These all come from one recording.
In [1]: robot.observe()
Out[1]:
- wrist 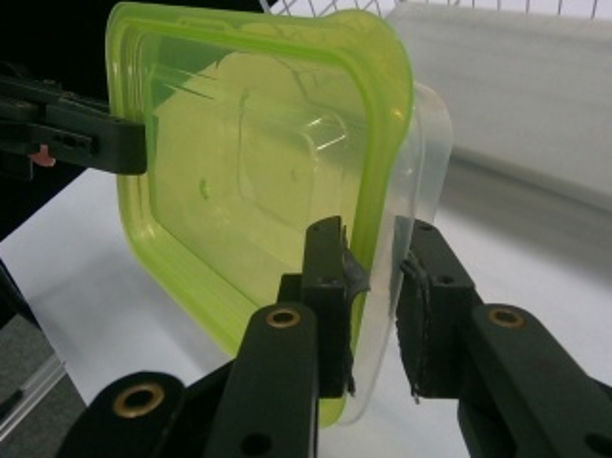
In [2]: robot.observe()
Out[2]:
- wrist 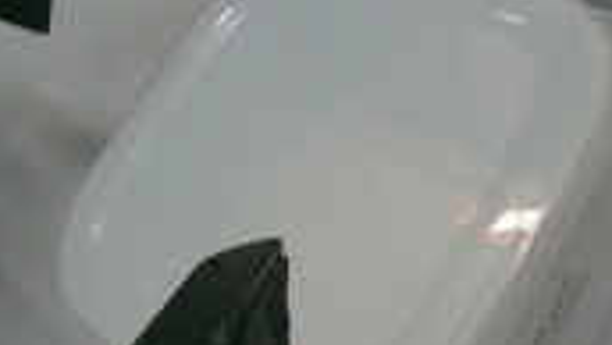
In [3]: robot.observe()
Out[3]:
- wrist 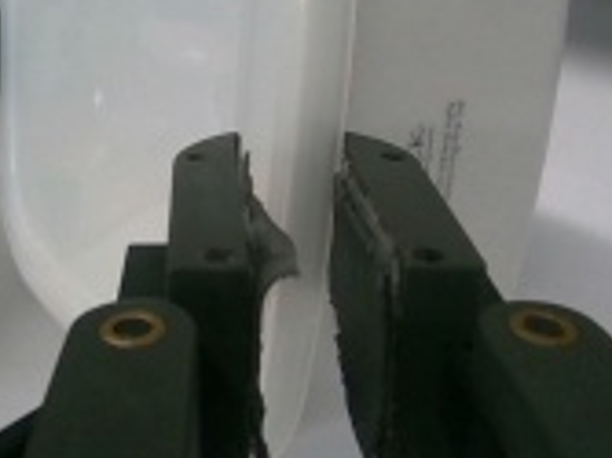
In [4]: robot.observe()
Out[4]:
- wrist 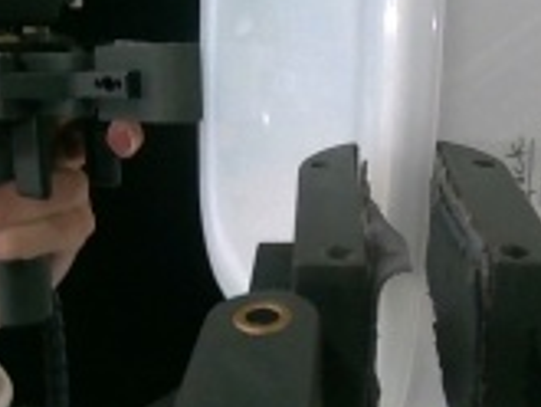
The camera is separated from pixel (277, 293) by 74 mm.
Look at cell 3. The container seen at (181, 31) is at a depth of 138 mm.
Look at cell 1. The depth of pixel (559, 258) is 230 mm.
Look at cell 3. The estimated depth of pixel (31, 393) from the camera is 322 mm.
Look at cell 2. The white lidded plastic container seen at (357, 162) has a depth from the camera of 165 mm.
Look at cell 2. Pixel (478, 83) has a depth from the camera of 156 mm.
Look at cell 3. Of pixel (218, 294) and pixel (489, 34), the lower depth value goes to pixel (218, 294).
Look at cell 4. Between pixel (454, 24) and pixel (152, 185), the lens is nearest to pixel (454, 24).
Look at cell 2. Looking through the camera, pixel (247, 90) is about 196 mm away.
